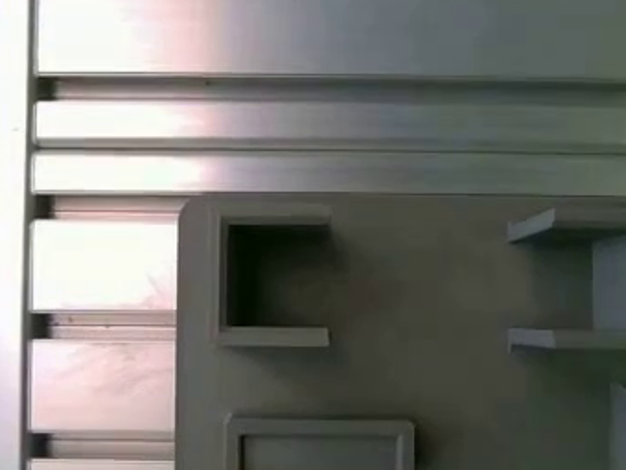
The camera is separated from the shallow rectangular pocket seen at [319, 445] by 0.223 m.
Measured from the camera, point [269, 214] is 0.205 m away.
From the viewpoint of this photo, point [199, 310] is 0.234 m away.
